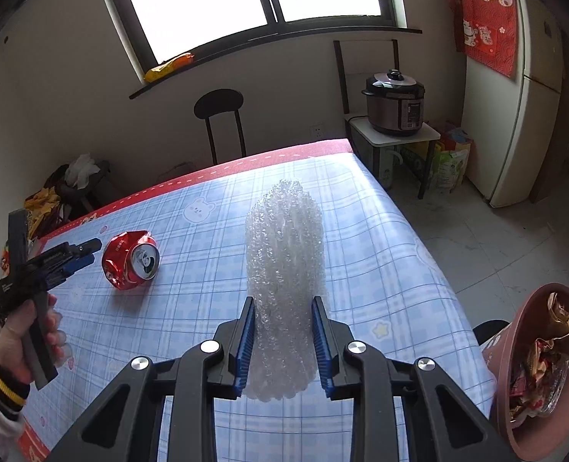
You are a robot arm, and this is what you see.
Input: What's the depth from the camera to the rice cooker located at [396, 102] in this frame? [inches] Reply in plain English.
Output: About 30.6 inches from the camera.
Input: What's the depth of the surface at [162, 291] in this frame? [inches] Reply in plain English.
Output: About 11.1 inches from the camera.
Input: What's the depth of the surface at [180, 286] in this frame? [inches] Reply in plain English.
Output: About 11.0 inches from the camera.
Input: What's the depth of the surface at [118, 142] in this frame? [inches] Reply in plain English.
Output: About 40.5 inches from the camera.
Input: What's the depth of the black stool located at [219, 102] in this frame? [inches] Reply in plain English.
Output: About 34.4 inches from the camera.
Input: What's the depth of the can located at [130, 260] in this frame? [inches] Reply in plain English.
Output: About 10.3 inches from the camera.
